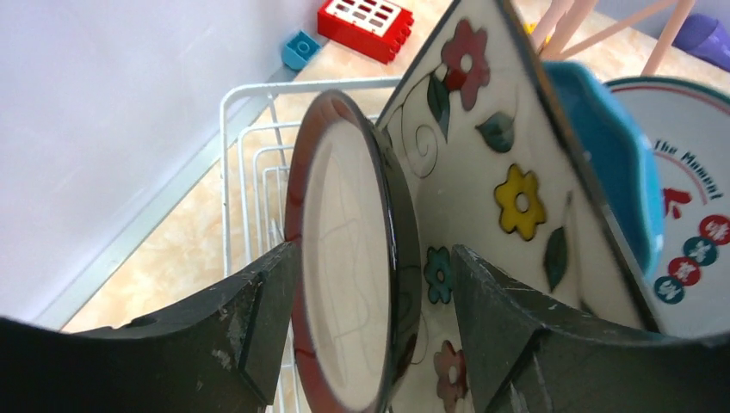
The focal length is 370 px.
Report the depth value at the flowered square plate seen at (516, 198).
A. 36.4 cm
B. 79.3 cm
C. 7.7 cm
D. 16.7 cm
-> D
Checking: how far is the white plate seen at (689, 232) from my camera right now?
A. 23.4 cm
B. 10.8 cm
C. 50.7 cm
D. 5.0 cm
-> A
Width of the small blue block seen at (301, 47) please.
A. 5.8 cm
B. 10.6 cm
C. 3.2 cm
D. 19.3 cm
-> C
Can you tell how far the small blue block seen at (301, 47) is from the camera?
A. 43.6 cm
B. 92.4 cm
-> A
